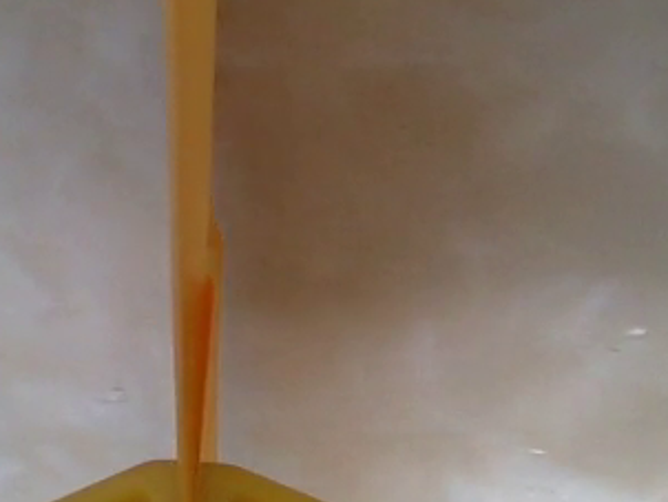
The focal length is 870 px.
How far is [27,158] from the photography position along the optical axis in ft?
0.618

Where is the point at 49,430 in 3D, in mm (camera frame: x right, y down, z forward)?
(-66, 42, 199)

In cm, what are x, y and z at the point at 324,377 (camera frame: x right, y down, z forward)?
(-0.2, 2.4, 17.3)

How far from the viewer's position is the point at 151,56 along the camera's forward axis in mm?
173

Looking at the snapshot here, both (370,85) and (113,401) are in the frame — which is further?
(113,401)

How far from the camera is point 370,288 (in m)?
0.166

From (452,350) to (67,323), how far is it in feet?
0.280

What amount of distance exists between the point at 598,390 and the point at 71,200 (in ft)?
0.362

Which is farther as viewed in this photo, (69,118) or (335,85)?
(69,118)

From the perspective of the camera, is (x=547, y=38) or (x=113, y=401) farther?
(x=113, y=401)

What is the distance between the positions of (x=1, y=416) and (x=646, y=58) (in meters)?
0.158

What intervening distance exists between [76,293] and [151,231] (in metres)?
0.025

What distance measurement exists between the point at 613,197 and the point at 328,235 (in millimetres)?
49

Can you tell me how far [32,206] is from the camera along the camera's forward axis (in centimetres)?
19.0

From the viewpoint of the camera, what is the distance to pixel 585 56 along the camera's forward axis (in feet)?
0.483

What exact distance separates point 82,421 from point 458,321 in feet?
0.294

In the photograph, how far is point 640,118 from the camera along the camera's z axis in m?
0.146

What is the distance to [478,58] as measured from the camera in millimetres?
153

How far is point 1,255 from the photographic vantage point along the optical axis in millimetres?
195

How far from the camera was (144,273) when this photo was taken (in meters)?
0.183

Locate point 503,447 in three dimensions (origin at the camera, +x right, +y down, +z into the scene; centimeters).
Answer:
(2.9, 3.5, 16.3)
